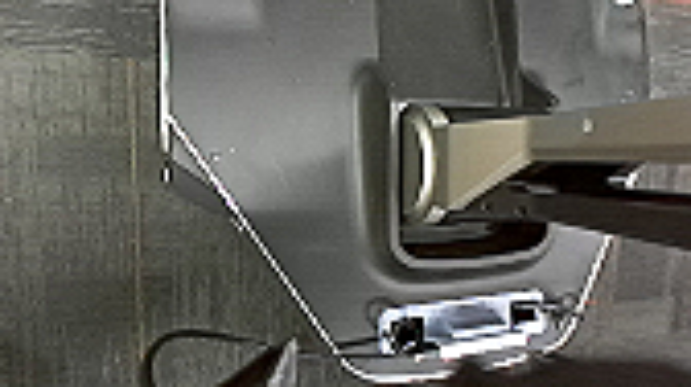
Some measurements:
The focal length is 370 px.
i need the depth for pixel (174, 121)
35.7 centimeters
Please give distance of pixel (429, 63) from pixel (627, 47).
30.1 centimeters
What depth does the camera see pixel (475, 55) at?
48.5 centimeters
